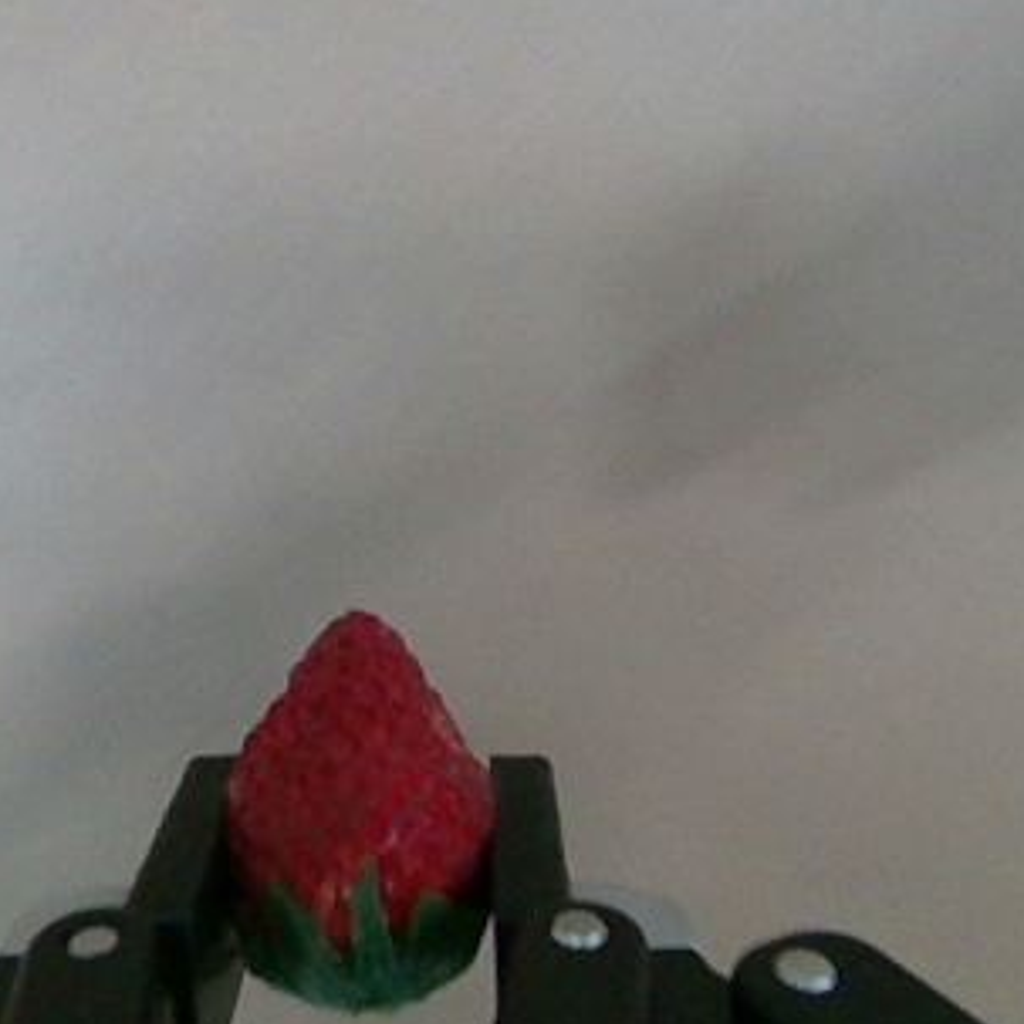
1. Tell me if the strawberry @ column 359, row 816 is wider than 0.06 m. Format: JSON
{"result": false}
